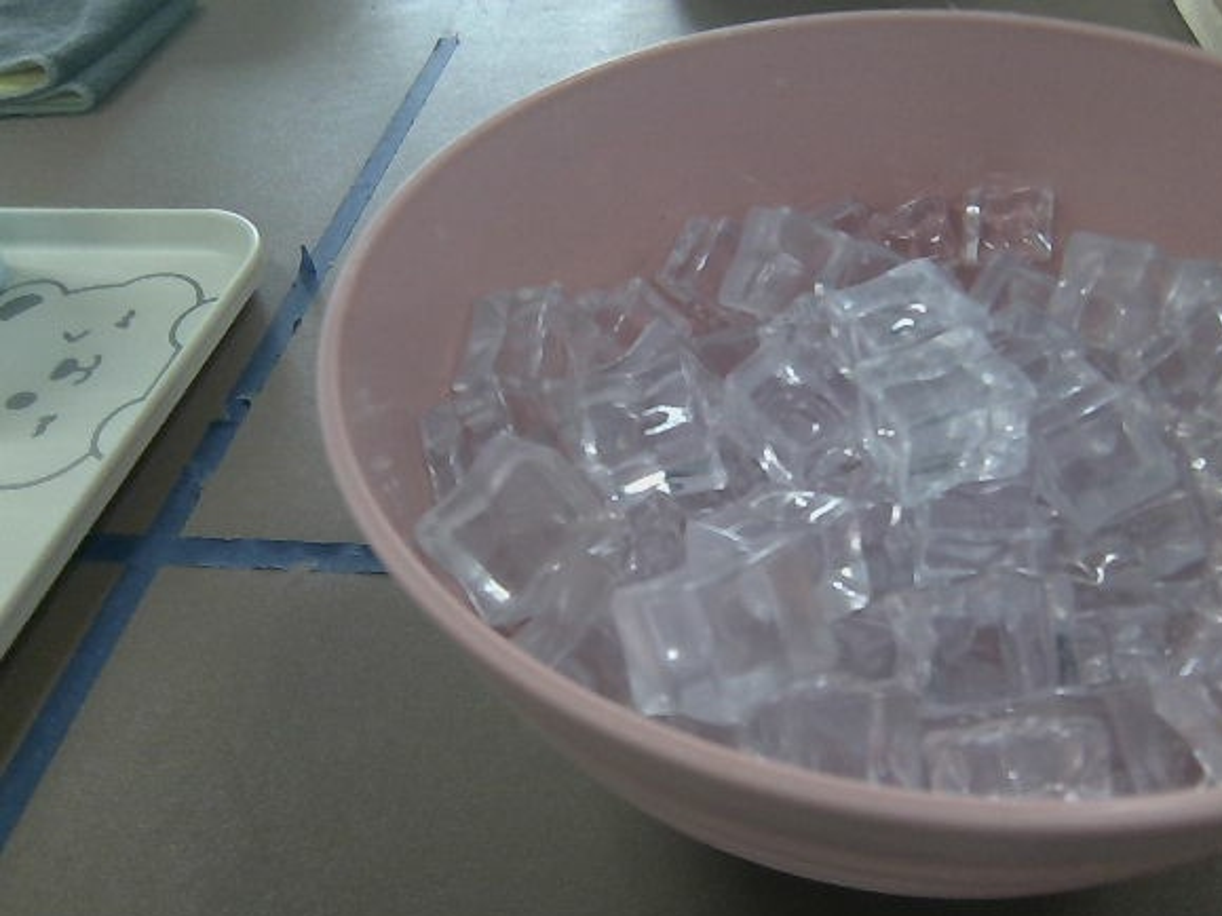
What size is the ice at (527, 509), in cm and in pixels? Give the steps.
Real size ≈ 2.8 cm
Opposite edges: (458, 584), (568, 467)
Size in pixels = sqrt((568 - 458)^2 + (584 - 467)^2) = 161 px
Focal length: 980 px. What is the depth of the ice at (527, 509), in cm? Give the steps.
Depth = focal length * real size / size in pixels = 980 * 2.8 / 161 = 17.0 cm
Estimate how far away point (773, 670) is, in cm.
14.3
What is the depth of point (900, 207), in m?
0.243
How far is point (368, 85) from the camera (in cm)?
44.9
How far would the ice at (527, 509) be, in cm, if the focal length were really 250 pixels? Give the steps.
Depth = focal length * real size / size in pixels = 250 * 2.8 / 161 = 4.3 cm
